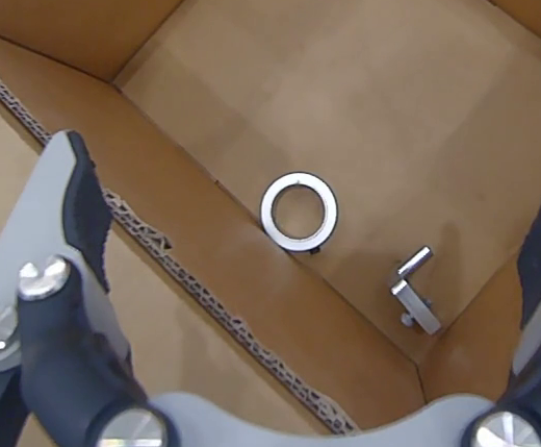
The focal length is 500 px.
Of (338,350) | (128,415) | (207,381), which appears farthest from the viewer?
(338,350)

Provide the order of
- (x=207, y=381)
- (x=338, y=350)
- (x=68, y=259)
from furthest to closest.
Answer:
(x=338, y=350), (x=207, y=381), (x=68, y=259)

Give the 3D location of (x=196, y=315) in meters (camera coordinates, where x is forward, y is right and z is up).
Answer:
(0.194, -0.028, -0.032)

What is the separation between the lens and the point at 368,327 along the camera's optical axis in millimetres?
324

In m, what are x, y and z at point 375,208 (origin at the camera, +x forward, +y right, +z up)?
(0.329, 0.065, 0.009)

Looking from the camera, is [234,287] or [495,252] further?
[495,252]

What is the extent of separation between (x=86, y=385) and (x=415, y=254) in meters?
0.271

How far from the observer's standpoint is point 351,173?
1.085ft

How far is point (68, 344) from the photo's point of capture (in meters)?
0.079

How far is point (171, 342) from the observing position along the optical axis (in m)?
0.192

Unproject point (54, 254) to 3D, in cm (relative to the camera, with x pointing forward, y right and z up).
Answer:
(9.1, -3.7, -0.5)

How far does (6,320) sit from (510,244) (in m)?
0.297

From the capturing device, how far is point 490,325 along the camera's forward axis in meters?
0.270

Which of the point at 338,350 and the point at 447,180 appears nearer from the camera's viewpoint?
the point at 338,350

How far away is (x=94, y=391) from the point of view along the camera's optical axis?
0.242ft

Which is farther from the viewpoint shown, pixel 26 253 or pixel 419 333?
pixel 419 333

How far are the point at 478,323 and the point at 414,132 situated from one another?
0.123m

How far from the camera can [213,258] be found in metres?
0.230

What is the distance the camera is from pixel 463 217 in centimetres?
31.8

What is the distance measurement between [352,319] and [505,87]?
18.0 cm

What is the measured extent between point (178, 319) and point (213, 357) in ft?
0.060

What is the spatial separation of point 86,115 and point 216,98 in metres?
0.105

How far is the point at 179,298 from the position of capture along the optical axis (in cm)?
19.5
